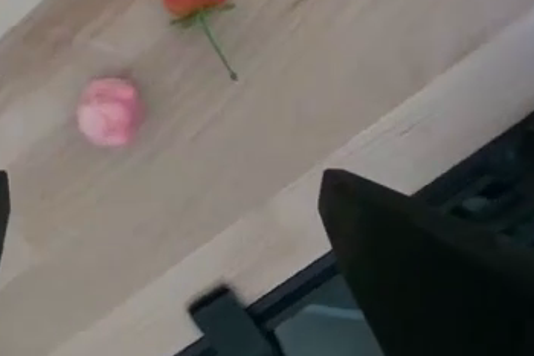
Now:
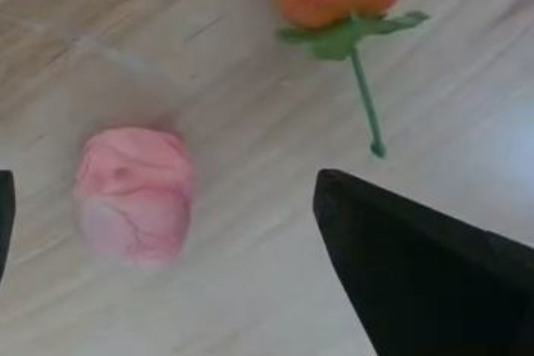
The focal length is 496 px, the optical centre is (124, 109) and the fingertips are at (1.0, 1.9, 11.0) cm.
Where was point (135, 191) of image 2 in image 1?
[106, 102]
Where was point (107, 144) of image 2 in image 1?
[93, 85]
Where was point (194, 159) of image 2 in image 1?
[143, 94]
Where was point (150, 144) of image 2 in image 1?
[114, 83]
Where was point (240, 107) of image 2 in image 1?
[164, 63]
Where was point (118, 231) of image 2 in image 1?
[98, 123]
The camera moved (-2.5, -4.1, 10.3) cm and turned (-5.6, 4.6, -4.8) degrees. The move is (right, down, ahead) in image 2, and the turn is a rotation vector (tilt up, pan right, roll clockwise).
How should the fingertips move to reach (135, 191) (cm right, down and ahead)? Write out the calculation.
In image 1: (106, 102)
Lens distortion: small
Without the rotation = (106, 102) rotated by (5.6, -4.6, 4.8) degrees = (68, 50)
Disparity in y = 50 - 191 = -141 px
Pixels from centre = 50 - 109 = -59 px
Depth = (focal length × move down - pixels from centre × move ahead) / disparity = (496 × (-4.1) - (-59) × 10.3) / (-141) = (-2033.6 - (-607.7)) / (-141) = -1425.9 / (-141) = 10.1 cm
Right of the camera = (x - centre x) × depth / focal length = (135 - 124) × 10.1 / 496 = 0.2 cm
Down from the camera = (y - centre y) × depth / focal length = (191 - 109) × 10.1 / 496 = 1.7 cm
From the fingertips = (right, down, depth) - fingertips = (0.2, 1.7, 10.1) - (1.0, 1.9, 11.0) = (-0.8, -0.2, -0.9) cm
Is that point where the fingertips would close? yes
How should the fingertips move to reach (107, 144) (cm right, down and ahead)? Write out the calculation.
In image 1: (93, 85)
Lens distortion: small
Without the rotation = (93, 85) rotated by (5.6, -4.6, 4.8) degrees = (56, 31)
Disparity in y = 31 - 144 = -113 px
Pixels from centre = 31 - 109 = -78 px
Depth = (focal length × move down - pixels from centre × move ahead) / disparity = (496 × (-4.1) - (-78) × 10.3) / (-113) = (-2033.6 - (-803.4)) / (-113) = -1230.2 / (-113) = 10.9 cm
Right of the camera = (x - centre x) × depth / focal length = (107 - 124) × 10.9 / 496 = -0.4 cm
Down from the camera = (y - centre y) × depth / focal length = (144 - 109) × 10.9 / 496 = 0.8 cm
From the fingertips = (right, down, depth) - fingertips = (-0.4, 0.8, 10.9) - (1.0, 1.9, 11.0) = (-1.4, -1.1, -0.1) cm
Is that point where the fingertips would close? maybe
